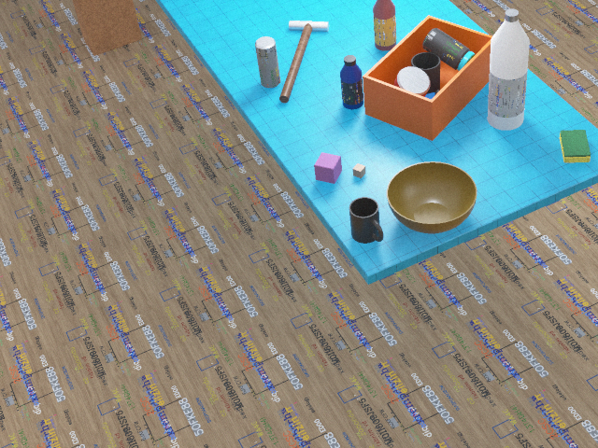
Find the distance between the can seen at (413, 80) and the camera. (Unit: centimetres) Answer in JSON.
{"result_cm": 251}

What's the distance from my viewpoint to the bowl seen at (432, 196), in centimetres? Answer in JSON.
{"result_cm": 235}

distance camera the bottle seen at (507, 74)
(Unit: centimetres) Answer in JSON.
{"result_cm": 238}

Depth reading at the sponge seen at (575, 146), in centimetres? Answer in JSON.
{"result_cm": 240}

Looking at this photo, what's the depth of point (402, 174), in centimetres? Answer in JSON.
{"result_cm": 233}

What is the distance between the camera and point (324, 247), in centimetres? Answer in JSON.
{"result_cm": 353}

